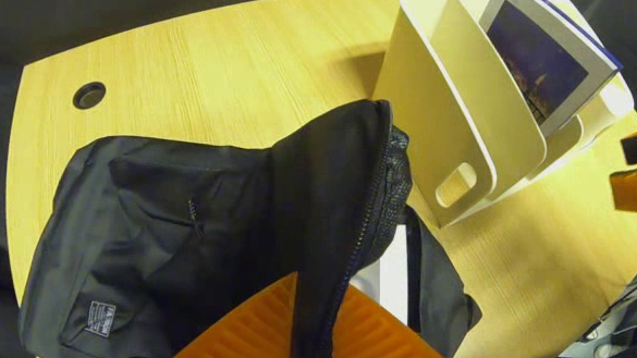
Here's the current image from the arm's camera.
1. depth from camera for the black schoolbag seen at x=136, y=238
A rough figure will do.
31cm
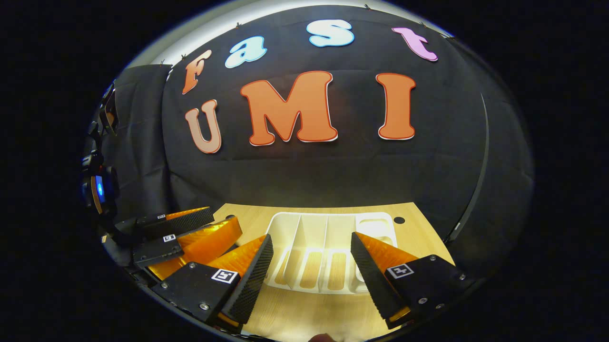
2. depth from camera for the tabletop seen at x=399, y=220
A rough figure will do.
56cm
